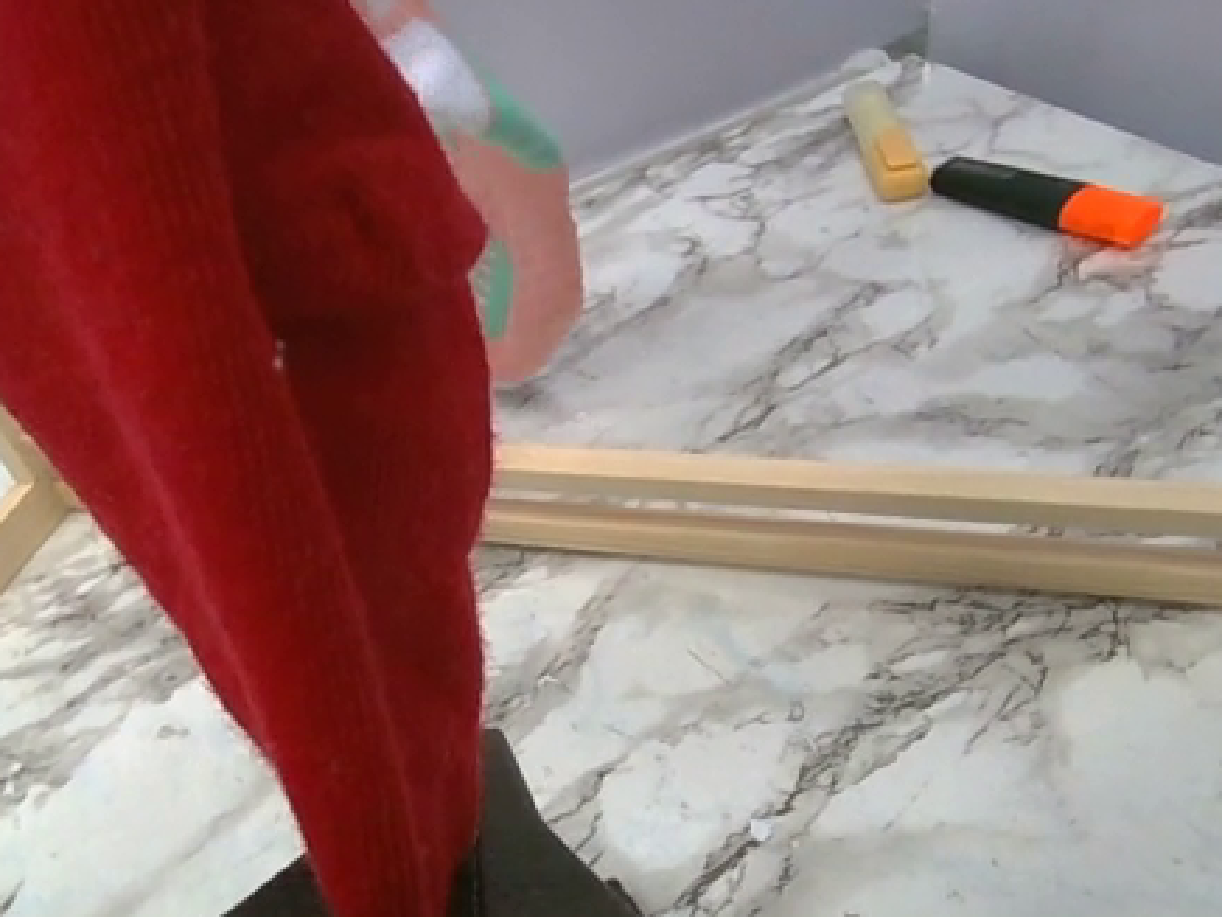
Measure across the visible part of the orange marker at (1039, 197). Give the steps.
True span ~ 10.5 cm
Edge pixels: (935, 171), (1152, 227)
Span in the image = sqrt((1152 - 935)**2 + (227 - 171)**2) = 224 px
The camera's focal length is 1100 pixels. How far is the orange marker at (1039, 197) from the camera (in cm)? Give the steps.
Distance = focal length * true span / span in the image = 1100 * 10.5 / 224 = 51.6 cm
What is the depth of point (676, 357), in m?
0.49
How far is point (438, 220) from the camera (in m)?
0.08
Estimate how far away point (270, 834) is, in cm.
35.6
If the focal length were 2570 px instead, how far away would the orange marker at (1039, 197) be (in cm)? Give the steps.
Distance = focal length * true span / span in the image = 2570 * 10.5 / 224 = 120.5 cm
